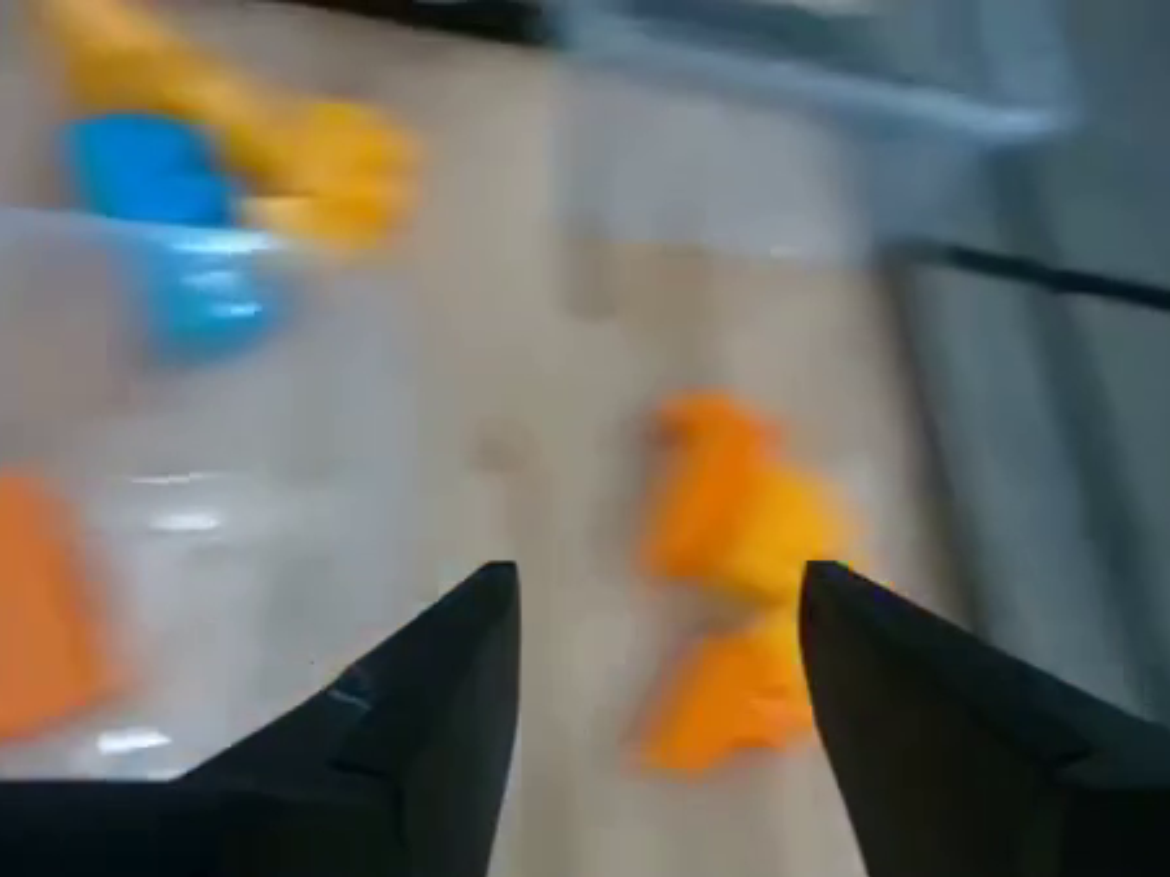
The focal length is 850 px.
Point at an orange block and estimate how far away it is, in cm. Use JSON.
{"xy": [29, 673], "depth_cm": 30.2}
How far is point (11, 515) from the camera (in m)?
0.332
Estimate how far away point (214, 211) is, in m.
0.408
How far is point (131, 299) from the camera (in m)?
0.401
